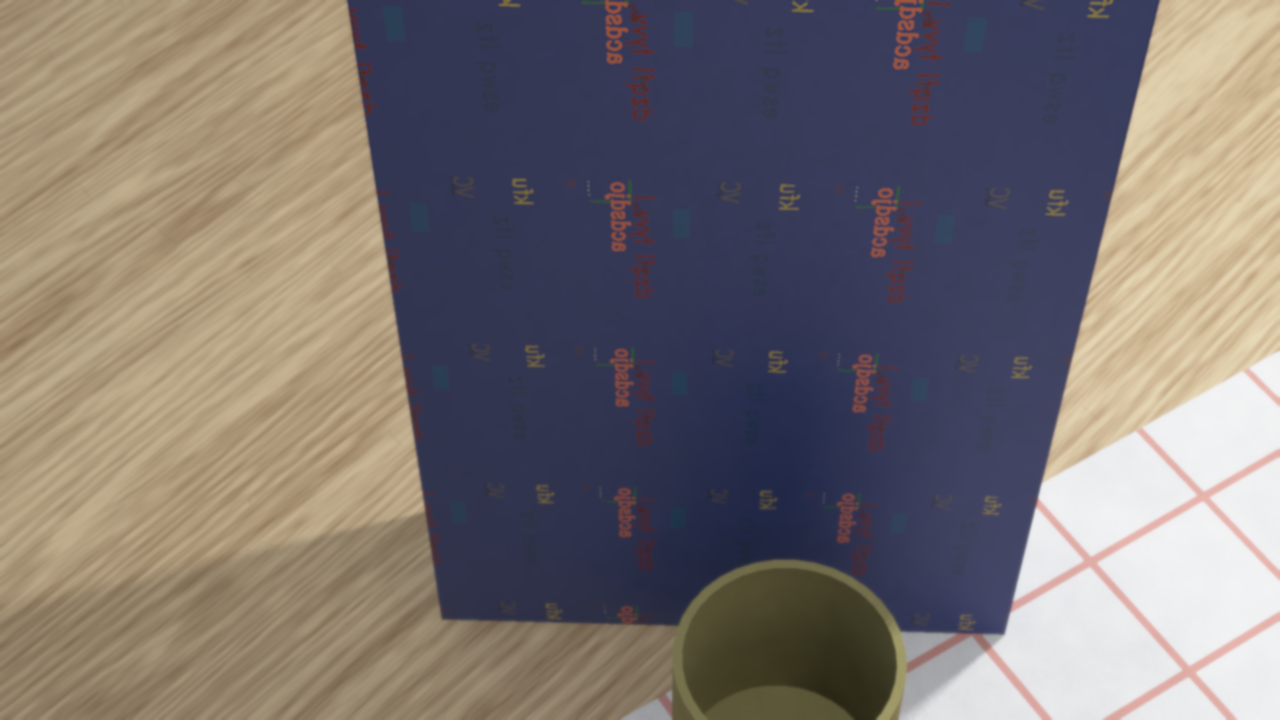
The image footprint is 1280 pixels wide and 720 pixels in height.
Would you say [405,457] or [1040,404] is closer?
[1040,404]

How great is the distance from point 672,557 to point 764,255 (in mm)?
159

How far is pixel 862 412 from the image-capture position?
659 millimetres

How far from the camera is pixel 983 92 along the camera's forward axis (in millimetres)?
550

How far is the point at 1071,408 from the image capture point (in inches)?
32.45

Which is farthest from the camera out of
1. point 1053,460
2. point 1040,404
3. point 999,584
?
point 1053,460

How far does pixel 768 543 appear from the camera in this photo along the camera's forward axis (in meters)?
0.718

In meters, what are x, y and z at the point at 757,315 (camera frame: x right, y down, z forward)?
(0.034, -0.013, 0.624)

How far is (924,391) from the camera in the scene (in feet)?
2.130

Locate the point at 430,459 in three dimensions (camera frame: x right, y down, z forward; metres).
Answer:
(-0.067, 0.032, 0.686)

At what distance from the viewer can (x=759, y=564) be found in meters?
0.684

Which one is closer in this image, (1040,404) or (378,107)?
(378,107)

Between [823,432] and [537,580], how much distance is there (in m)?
0.130

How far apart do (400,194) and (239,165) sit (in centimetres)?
33.7

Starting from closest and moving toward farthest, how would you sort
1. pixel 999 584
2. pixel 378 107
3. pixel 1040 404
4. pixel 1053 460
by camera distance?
1. pixel 378 107
2. pixel 1040 404
3. pixel 999 584
4. pixel 1053 460

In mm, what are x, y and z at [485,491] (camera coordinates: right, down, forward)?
(-50, 43, 700)

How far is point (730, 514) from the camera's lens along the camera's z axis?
0.705 metres

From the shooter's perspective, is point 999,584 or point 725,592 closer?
point 725,592

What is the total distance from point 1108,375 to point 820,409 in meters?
0.217

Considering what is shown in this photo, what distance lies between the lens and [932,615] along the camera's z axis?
2.460 feet

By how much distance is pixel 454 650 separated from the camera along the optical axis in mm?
760

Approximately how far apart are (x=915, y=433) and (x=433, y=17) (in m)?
0.218

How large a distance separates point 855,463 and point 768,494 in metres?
0.033
